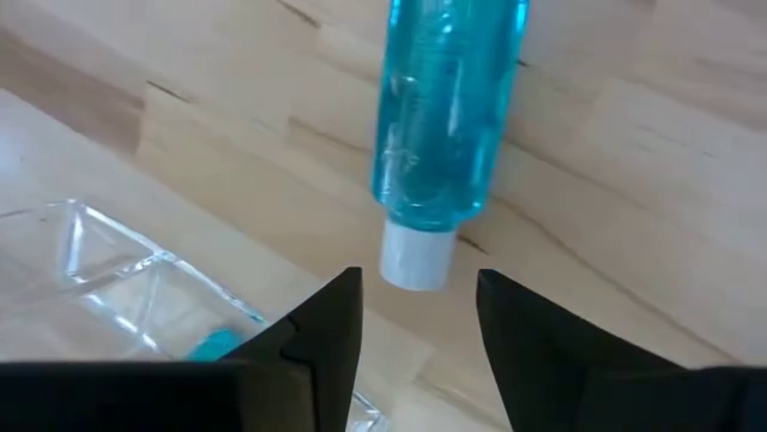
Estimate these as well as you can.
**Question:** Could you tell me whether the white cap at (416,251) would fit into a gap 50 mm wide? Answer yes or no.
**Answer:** Yes.

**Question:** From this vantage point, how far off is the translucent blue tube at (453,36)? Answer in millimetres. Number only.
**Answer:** 98

